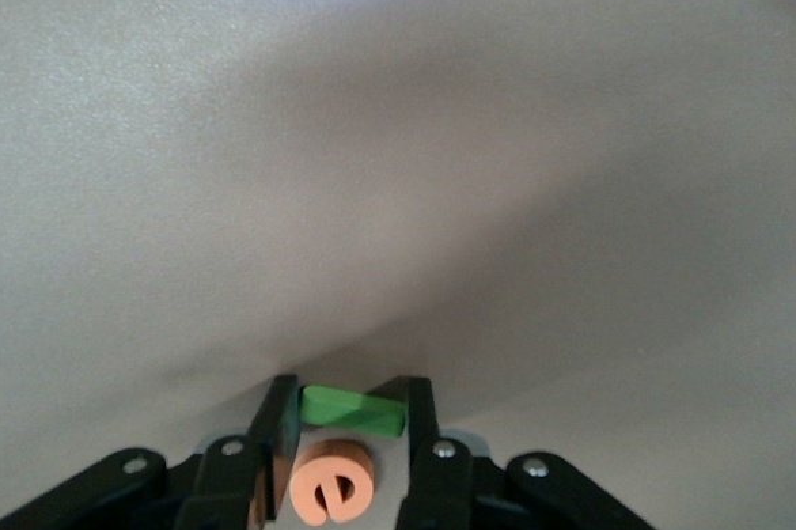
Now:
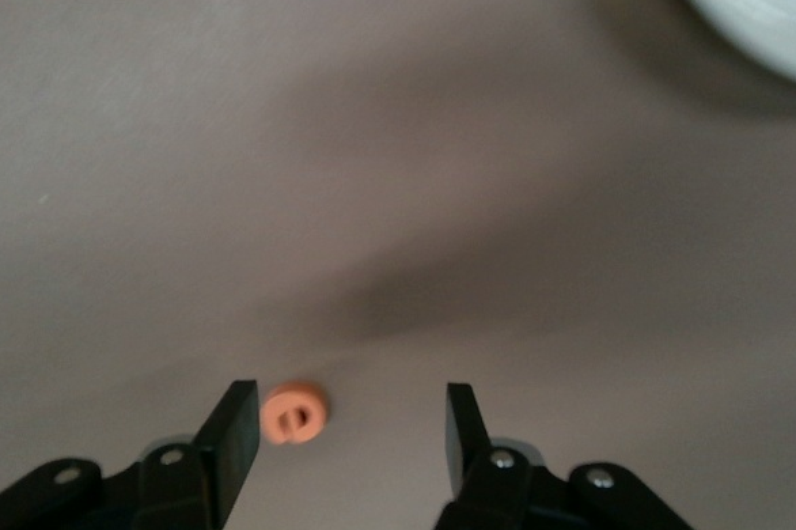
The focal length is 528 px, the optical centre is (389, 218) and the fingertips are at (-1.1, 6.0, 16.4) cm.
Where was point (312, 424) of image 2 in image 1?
[356, 498]
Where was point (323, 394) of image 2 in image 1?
[369, 459]
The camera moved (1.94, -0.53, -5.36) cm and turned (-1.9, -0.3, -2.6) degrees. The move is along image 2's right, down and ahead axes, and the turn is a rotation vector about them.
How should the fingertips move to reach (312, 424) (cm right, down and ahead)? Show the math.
Match in image 1: (356, 498)
Lens distortion: small
Without the rotation = (356, 498) rotated by (1.9, 0.3, 2.6) degrees = (347, 474)
Disparity in y = 474 - 424 = 50 px
Pixels from centre = 474 - 218 = 256 px
Depth = (focal length * move down - pixels from centre * move ahead) / disparity = (528 * (-0.53) - 256 * (-5.36)) / 50 = (-279.84 - (-1372.16)) / 50 = 1092.32 / 50 = 21.8 cm
Right of the camera = (x - centre x) * depth / focal length = (312 - 389) * 21.8 / 528 = -3.2 cm
Down from the camera = (y - centre y) * depth / focal length = (424 - 218) * 21.8 / 528 = 8.5 cm
Offset = (right, down, depth) - fingertips = (-3.2, 8.5, 21.8) - (-1.1, 6.0, 16.4) = (-2.1, 2.5, 5.4) cm
Between the fingers? no
